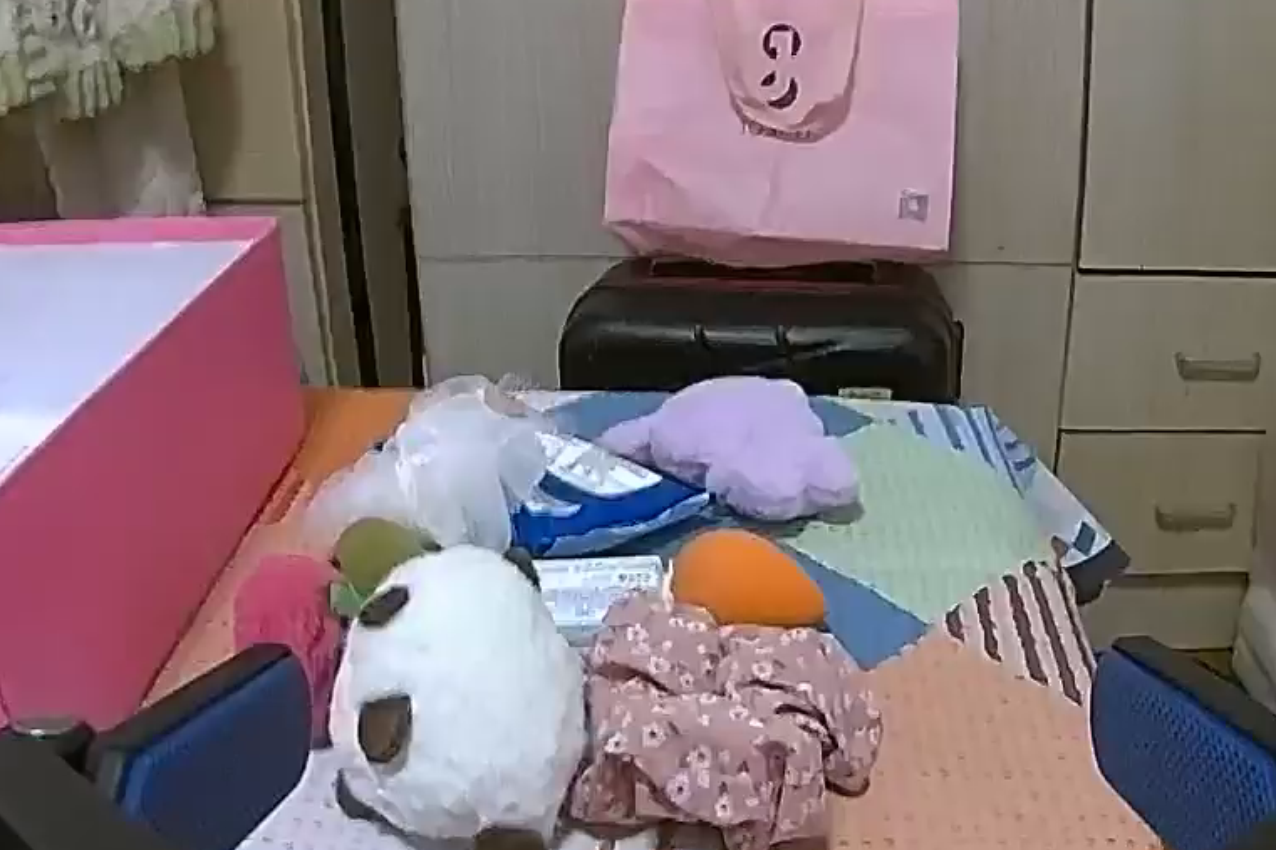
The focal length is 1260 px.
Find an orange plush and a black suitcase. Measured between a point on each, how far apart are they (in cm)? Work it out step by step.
Orange plush: pixel (746, 580), depth ≈ 41.2 cm
Black suitcase: pixel (760, 329), depth ≈ 108.9 cm
Difference in the image plane ≈ 11.5 cm
Depth difference = 108.9 − 41.2 = 67.7 cm
Straight-line distance = √(difference in the image plane² + depth difference²) = √(11.5² + 67.7²) = 68.7 cm
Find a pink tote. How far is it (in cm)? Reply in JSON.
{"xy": [785, 111], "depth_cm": 110.8}
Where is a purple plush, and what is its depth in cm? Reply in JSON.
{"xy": [743, 446], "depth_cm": 51.1}
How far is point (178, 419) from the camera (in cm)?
43.2
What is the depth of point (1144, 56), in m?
1.168
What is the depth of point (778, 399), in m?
0.545
